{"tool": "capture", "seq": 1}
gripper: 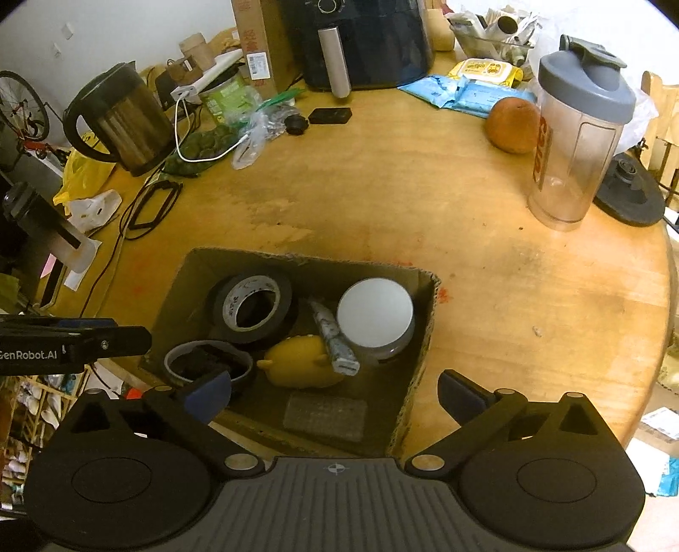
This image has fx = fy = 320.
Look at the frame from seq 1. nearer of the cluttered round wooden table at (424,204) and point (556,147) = point (556,147)
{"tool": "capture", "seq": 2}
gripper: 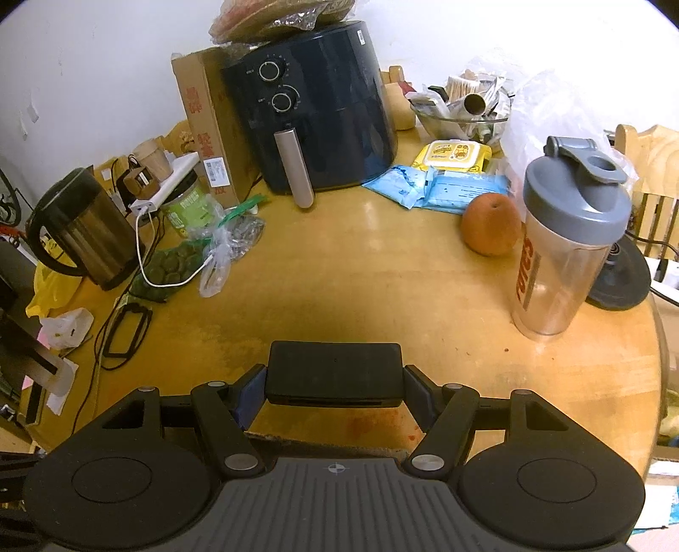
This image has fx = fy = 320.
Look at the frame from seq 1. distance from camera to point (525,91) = 0.355 meters
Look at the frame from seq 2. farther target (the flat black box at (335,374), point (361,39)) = point (361,39)
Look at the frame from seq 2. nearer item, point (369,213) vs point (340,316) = point (340,316)
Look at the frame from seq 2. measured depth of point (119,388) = 0.399 meters
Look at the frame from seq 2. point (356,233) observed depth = 0.466 meters
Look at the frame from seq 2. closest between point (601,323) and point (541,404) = point (541,404)
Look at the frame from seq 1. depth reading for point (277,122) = 0.492 meters
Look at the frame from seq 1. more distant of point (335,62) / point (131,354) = point (335,62)
